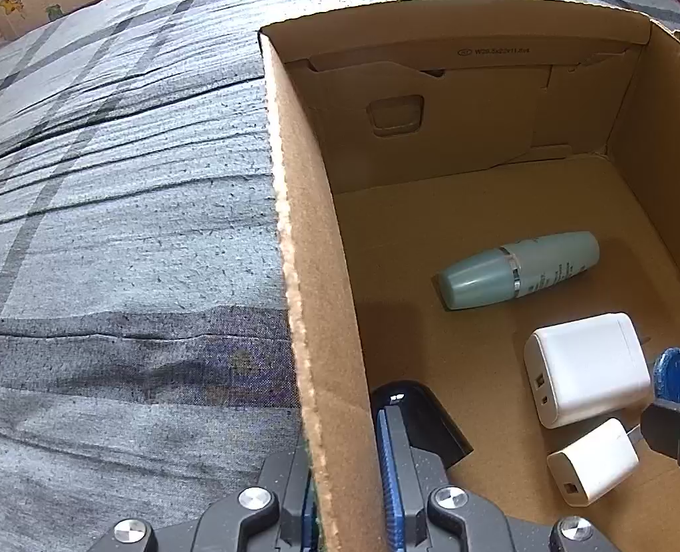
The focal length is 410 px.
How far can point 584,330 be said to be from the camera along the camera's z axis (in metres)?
0.152

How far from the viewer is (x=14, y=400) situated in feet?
0.634

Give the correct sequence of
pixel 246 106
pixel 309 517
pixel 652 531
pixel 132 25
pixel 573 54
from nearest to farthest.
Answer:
pixel 309 517
pixel 652 531
pixel 573 54
pixel 246 106
pixel 132 25

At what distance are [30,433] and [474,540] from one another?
24.7cm

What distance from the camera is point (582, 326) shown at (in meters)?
0.153

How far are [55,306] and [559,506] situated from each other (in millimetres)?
316

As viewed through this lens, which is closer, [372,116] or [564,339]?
[564,339]

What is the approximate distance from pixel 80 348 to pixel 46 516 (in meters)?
0.103

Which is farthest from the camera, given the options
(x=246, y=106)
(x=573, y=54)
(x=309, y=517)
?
(x=246, y=106)

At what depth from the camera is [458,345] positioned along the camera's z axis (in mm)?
185

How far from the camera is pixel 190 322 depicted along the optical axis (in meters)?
0.211

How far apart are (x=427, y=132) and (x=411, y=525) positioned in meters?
0.196

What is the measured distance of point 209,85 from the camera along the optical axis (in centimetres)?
36.0

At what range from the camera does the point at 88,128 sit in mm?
363

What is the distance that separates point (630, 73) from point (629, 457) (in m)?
0.213

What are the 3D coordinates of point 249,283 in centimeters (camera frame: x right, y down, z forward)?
(-4.9, 0.4, 22.0)

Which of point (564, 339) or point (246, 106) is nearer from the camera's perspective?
point (564, 339)

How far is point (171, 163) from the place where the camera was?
11.60 inches

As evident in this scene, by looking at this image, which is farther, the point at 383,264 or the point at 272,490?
the point at 383,264

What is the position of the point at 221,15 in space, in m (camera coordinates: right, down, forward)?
(-0.163, -0.366, 0.471)

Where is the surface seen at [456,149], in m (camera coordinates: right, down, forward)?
(0.068, -0.075, 0.227)

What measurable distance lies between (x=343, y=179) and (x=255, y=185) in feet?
0.220

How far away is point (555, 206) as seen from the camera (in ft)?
0.730
